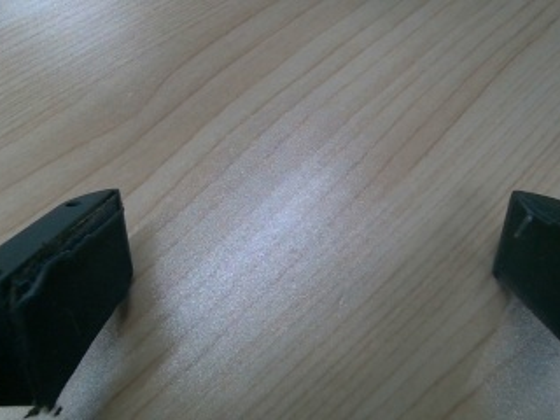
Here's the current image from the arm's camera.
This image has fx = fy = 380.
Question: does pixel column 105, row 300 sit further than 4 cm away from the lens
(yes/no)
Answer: yes

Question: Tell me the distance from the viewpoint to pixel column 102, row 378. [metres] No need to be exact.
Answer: About 0.09 m.

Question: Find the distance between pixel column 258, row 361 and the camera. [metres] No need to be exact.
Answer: 0.09 m from the camera.

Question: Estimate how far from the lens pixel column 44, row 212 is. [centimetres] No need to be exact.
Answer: It's 10 cm away.

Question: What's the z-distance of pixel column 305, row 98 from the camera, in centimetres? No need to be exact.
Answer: The depth is 12 cm.

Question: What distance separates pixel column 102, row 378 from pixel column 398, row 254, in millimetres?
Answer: Straight line: 79 mm.

